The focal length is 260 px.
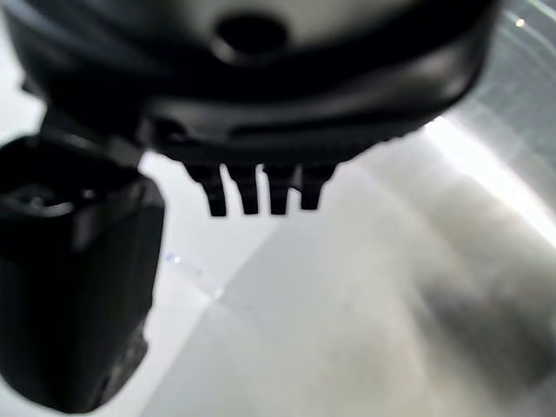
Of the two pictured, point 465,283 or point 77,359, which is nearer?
point 77,359

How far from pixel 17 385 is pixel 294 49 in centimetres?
10.9

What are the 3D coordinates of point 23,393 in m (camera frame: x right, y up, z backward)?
(-0.072, -0.050, -0.073)

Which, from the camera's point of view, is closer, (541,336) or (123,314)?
(123,314)

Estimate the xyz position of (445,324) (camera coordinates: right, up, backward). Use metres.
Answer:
(0.135, -0.086, -0.210)

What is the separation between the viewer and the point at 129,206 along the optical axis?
2.67 inches

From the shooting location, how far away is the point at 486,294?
20.9 cm

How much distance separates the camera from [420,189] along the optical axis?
0.24 metres

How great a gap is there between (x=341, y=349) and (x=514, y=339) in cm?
12.9

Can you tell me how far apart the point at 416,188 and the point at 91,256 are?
0.25 metres

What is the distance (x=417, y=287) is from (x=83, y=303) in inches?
9.11

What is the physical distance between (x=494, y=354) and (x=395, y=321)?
0.237 feet

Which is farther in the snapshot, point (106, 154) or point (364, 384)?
point (364, 384)

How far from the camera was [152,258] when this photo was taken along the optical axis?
0.09 m

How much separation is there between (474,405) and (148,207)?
0.26m

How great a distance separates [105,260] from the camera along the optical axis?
0.07 m

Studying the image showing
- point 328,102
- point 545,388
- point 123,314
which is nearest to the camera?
point 328,102

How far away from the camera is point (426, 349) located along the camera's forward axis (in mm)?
207

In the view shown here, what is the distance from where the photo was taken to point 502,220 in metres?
0.22

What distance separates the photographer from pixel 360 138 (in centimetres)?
6.2

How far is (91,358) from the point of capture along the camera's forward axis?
0.242 feet

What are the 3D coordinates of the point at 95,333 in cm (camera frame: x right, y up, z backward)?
(-4.9, -3.1, -7.1)

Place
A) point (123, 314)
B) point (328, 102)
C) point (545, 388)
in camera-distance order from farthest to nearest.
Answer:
1. point (545, 388)
2. point (123, 314)
3. point (328, 102)
